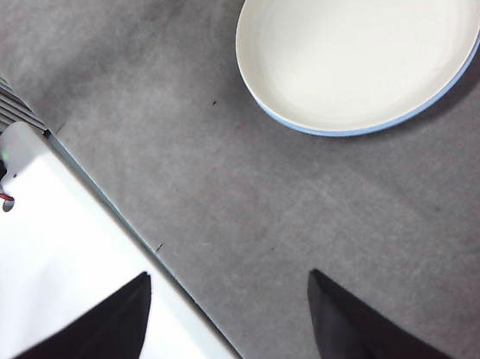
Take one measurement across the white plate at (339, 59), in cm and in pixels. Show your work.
Actual size: about 19.3 cm
Edges: (237, 59), (470, 59)
Size in pixels = 470 - 237 = 233 px
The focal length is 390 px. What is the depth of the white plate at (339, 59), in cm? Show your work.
Distance = focal length * actual size / size in pixels = 390 * 19.3 / 233 = 32.3 cm
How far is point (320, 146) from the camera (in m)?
0.345
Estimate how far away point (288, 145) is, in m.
0.358
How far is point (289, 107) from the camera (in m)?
0.354
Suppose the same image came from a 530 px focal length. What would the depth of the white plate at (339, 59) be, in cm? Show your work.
Distance = focal length * actual size / size in pixels = 530 * 19.3 / 233 = 43.9 cm
